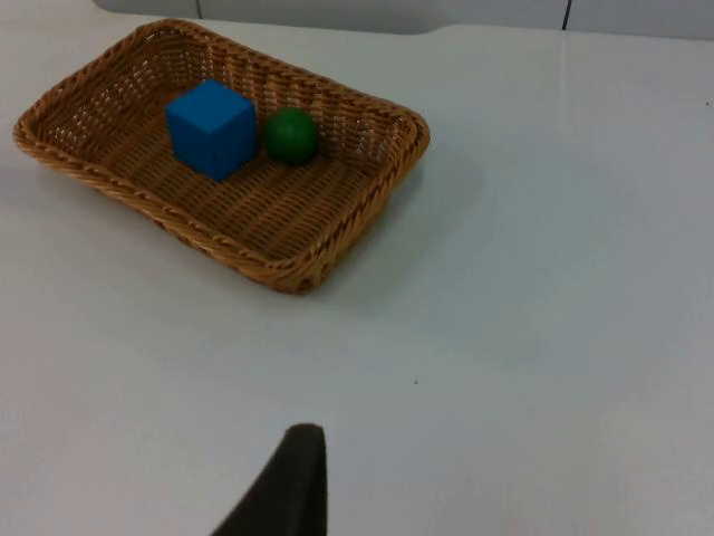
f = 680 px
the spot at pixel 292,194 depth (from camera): 549 millimetres
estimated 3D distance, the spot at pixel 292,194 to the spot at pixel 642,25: 430 millimetres
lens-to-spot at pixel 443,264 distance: 517 millimetres
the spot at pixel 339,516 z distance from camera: 392 millimetres
